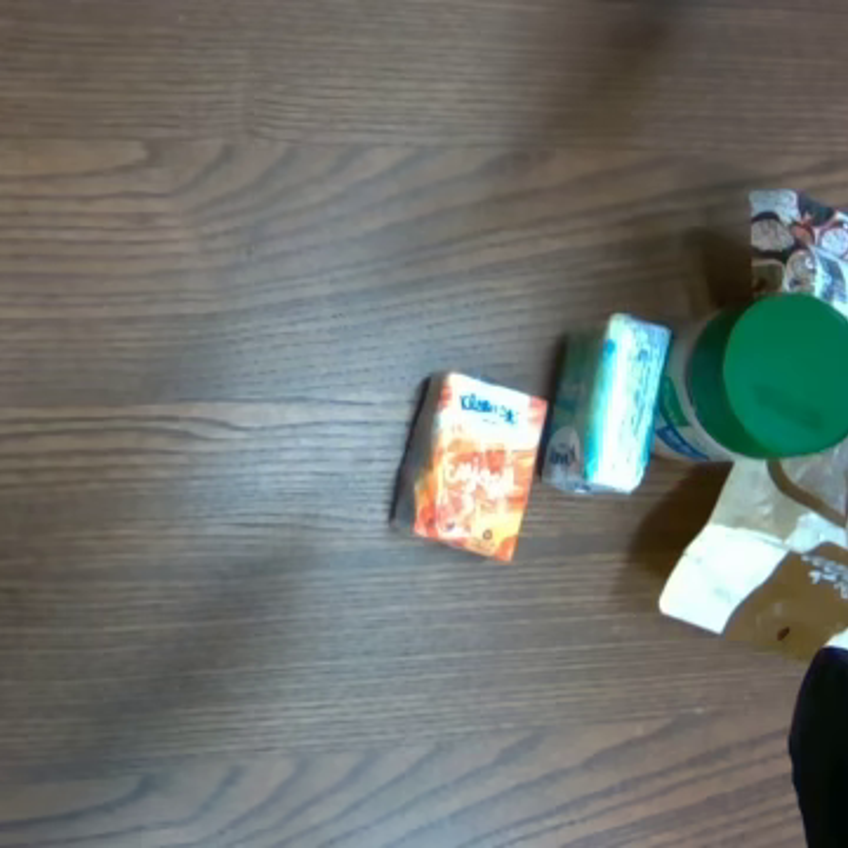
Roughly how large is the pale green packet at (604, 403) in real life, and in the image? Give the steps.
Actual span ≈ 7.7 cm
Edges: (589, 492), (621, 314)
Span in the image = √((621 - 589)² + (492 - 314)²) = 181 px
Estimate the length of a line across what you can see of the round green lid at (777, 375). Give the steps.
Actual span ≈ 6.1 cm
Edges: (754, 305), (803, 452)
Span in the image = √((803 - 754)² + (452 - 305)²) = 155 px
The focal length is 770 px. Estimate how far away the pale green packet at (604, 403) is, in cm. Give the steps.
Distance from the camera = focal length · actual span / span in the image = 770 · 7.7 / 181 = 32.8 cm
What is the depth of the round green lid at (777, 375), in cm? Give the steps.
Distance from the camera = focal length · actual span / span in the image = 770 · 6.1 / 155 = 30.3 cm
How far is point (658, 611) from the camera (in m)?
0.375
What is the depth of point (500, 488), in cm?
33.8
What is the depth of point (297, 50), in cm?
36.7
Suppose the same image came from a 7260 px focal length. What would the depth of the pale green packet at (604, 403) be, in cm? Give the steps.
Distance from the camera = focal length · actual span / span in the image = 7260 · 7.7 / 181 = 308.9 cm
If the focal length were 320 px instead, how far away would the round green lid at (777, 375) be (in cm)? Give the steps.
Distance from the camera = focal length · actual span / span in the image = 320 · 6.1 / 155 = 12.6 cm
